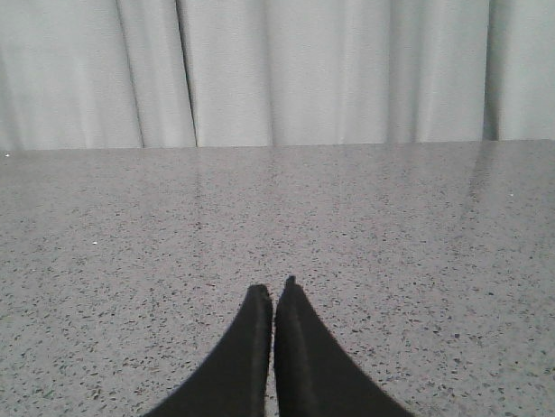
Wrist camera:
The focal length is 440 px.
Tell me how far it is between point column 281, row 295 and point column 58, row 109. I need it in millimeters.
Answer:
about 560 mm
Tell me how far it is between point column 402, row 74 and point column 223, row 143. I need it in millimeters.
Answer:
about 258 mm
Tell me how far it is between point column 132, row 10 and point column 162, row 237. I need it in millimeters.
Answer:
about 329 mm
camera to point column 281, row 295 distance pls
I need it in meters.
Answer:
about 0.106 m
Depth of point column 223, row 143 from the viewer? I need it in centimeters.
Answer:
about 59.7 cm
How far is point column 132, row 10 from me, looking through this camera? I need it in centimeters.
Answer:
about 53.6 cm
